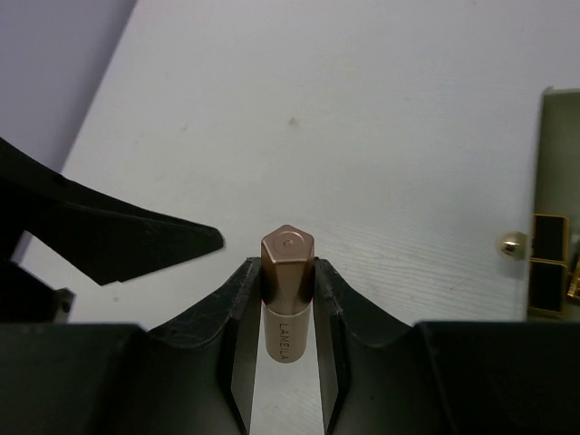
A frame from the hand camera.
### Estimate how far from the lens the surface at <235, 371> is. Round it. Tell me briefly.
0.08 m from the camera.

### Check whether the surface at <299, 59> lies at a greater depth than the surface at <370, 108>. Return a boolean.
true

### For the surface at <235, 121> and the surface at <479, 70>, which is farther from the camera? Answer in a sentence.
The surface at <235, 121> lies farther out.

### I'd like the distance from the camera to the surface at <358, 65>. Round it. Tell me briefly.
About 0.44 m.

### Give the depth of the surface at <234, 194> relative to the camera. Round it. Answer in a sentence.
I'd say 0.47 m.

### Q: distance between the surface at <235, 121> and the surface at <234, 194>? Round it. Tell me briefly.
~0.11 m

